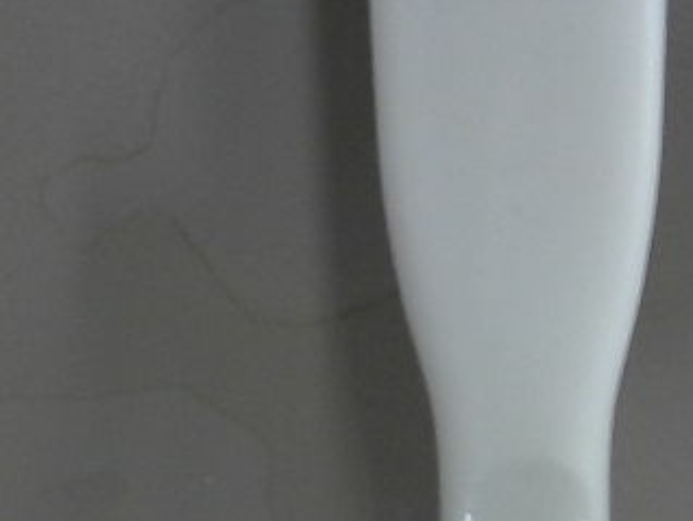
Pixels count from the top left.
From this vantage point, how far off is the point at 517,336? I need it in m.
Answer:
0.148 metres.
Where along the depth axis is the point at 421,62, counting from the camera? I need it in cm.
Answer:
14.8 centimetres.
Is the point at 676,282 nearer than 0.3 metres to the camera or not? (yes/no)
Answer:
Yes.
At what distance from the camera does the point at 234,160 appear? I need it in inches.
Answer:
8.0 inches.
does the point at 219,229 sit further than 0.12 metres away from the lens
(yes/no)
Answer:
Yes.
